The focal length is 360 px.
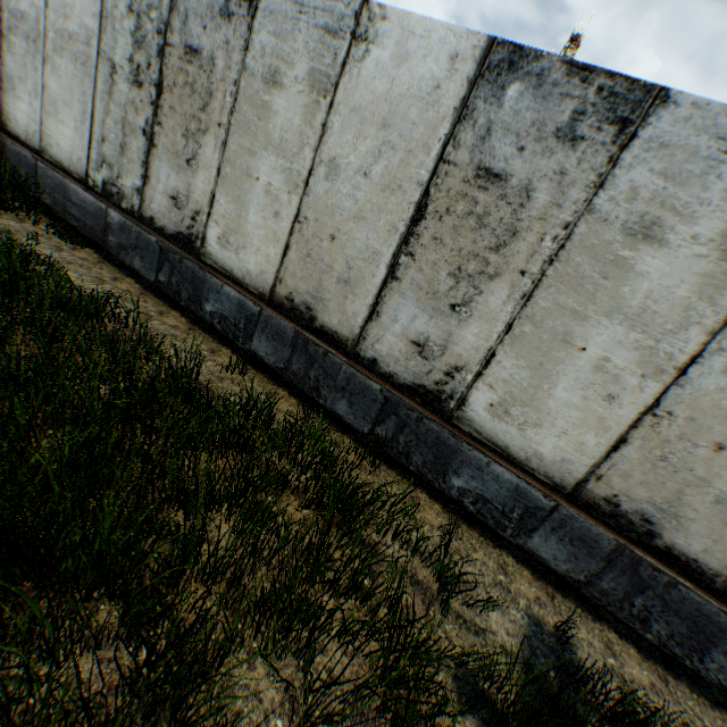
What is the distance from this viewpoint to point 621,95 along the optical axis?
8.34ft

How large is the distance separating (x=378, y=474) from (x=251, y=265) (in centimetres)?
281

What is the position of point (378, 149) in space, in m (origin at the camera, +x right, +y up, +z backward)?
(0.14, 1.98, -3.37)

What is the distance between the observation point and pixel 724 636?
2908mm

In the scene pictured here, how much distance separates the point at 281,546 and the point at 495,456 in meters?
2.11

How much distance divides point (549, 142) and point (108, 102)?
18.1ft

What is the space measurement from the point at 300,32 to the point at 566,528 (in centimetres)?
525

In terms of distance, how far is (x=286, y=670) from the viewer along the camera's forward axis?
2068mm

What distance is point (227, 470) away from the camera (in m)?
3.09

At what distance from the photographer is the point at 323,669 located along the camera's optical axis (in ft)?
7.04

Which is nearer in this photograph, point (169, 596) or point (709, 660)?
point (169, 596)

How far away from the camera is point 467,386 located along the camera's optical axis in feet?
11.3

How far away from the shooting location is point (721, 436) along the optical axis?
8.80ft

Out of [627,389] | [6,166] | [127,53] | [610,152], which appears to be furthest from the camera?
[6,166]

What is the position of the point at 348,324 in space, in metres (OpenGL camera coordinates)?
(-0.16, 0.42, -3.89)

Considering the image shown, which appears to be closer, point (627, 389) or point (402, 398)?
point (627, 389)

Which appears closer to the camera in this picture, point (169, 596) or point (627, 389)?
point (169, 596)

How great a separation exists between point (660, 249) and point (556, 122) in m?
1.22

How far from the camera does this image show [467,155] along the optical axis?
120 inches

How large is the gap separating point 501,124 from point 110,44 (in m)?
5.08

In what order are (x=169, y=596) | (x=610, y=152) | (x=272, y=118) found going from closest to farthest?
1. (x=169, y=596)
2. (x=610, y=152)
3. (x=272, y=118)

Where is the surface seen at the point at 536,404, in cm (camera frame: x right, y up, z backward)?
(153, -37, -321)

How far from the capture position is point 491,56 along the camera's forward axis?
283 cm
